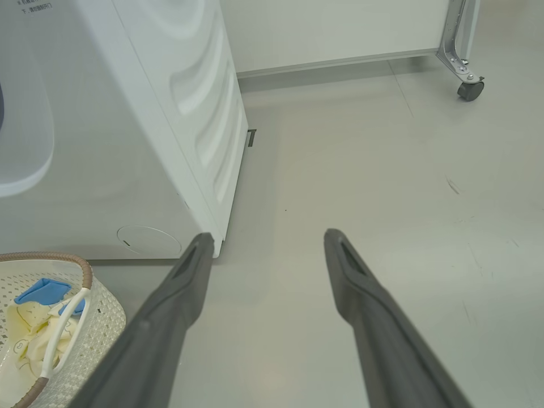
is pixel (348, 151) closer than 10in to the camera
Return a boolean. False
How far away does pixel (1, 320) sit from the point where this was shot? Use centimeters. 49cm
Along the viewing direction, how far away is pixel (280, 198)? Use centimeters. 62cm
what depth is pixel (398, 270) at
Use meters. 0.48m
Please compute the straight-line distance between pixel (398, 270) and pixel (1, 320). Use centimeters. 72cm
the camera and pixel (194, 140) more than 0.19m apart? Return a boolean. True
